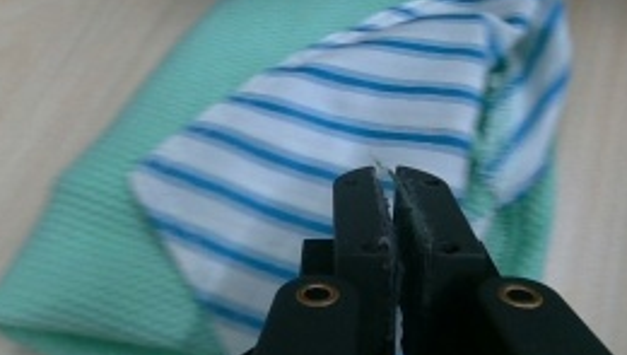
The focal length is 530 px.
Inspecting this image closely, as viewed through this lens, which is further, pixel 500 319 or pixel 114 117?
pixel 114 117

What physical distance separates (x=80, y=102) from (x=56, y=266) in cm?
5.8

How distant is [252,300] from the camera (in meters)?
0.129

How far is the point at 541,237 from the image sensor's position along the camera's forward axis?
0.164 metres

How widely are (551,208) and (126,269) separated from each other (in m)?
0.134

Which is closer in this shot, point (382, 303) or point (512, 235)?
point (382, 303)

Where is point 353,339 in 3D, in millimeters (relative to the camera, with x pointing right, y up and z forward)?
(5, -19, 61)

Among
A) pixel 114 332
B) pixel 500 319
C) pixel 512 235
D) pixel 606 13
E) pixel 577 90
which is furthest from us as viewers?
pixel 606 13

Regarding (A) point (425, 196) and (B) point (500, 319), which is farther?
(A) point (425, 196)

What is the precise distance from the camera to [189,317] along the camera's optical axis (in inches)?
5.36

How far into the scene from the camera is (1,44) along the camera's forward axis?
18.1 cm

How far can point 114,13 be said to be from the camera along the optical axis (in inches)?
7.61

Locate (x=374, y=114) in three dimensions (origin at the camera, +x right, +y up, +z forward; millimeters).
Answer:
(19, 19, 157)

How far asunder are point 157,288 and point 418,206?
3.26 inches

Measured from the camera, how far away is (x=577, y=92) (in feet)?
0.669

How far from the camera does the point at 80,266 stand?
0.142 m

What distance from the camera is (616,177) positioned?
187 millimetres

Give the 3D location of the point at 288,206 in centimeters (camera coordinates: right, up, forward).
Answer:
(-0.6, -0.8, 14.0)

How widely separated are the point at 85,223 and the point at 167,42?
2.97 inches

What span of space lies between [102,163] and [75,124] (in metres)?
0.025

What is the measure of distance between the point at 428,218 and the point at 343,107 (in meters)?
0.081

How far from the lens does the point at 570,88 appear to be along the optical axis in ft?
0.671

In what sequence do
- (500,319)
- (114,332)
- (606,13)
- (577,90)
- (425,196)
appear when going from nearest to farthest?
(500,319)
(425,196)
(114,332)
(577,90)
(606,13)
